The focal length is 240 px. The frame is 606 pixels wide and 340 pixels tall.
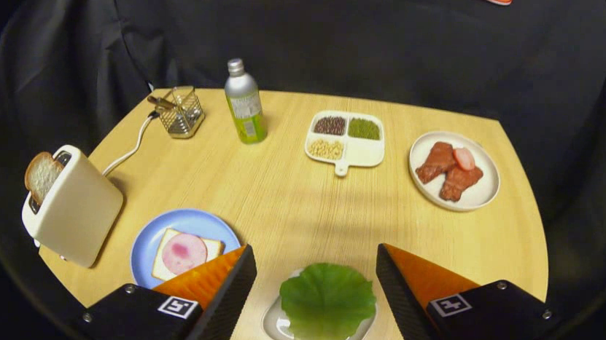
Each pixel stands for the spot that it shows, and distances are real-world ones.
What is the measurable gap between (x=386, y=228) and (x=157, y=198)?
1.425ft

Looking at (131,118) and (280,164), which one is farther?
(131,118)

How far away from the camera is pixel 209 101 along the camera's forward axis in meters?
0.65

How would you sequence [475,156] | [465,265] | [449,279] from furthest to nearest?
[475,156], [465,265], [449,279]

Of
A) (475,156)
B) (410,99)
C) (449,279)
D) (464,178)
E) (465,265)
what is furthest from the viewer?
(410,99)

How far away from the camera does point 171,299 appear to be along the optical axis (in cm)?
7.2

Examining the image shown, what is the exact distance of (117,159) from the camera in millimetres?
499

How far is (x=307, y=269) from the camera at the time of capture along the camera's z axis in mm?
297

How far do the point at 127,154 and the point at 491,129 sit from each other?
98.6 centimetres

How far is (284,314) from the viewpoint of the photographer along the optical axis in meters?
0.27

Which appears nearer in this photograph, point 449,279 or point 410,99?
point 449,279

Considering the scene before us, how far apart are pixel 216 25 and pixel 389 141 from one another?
2.074 ft

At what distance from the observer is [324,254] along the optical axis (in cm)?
33.6

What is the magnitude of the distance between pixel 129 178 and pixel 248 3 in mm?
586

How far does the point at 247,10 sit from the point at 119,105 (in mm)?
780

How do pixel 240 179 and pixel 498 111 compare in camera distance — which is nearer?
pixel 240 179

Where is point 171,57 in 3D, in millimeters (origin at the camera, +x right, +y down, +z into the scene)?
(-568, -530, 793)

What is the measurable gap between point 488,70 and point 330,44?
420 millimetres

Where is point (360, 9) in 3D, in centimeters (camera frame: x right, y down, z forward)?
(12.4, -41.2, 41.1)

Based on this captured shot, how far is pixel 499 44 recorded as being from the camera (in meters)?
0.34

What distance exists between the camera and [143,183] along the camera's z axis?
1.467 ft

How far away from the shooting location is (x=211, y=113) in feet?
1.97

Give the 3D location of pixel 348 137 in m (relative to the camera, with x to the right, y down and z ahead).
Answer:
(0.096, -0.078, 0.488)
